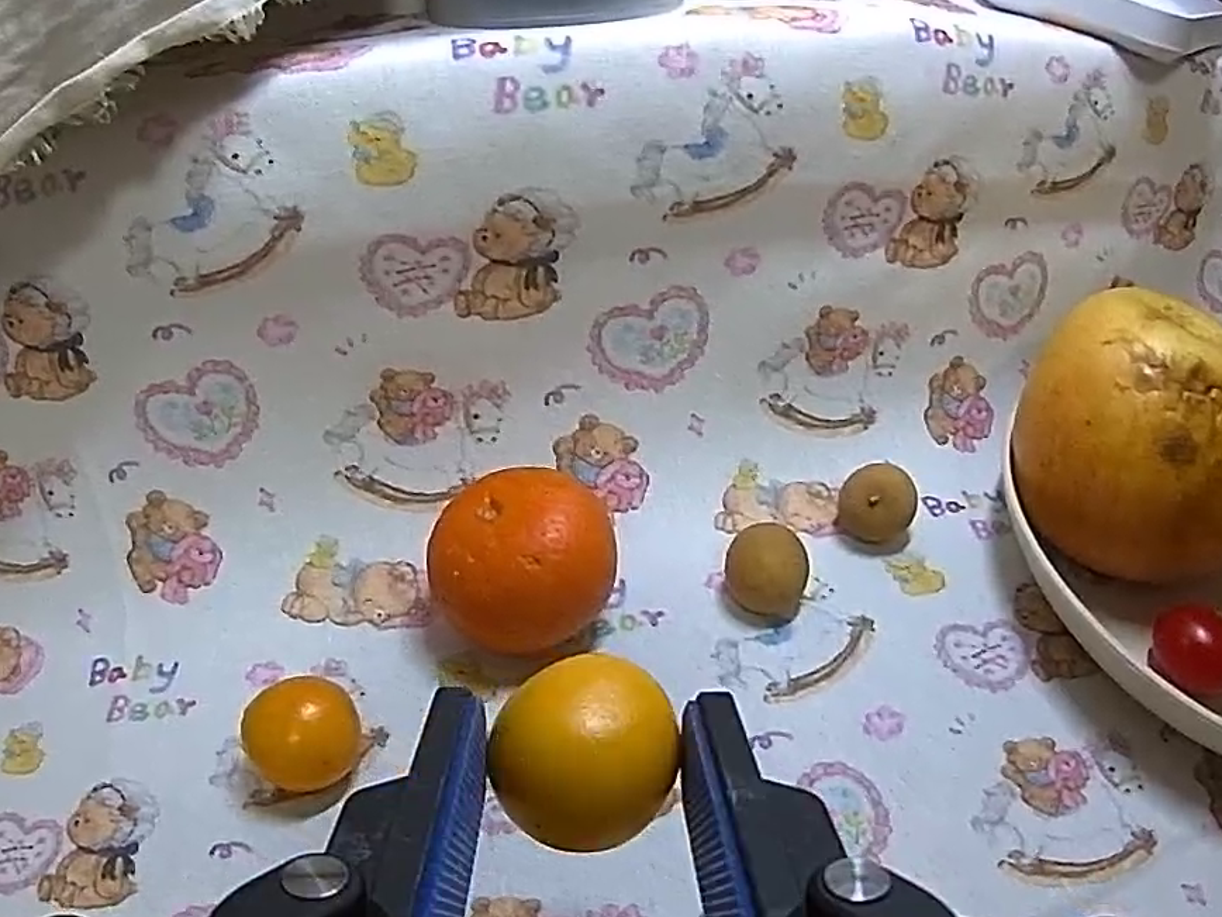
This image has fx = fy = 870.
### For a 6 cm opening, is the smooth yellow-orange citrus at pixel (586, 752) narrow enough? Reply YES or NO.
YES.

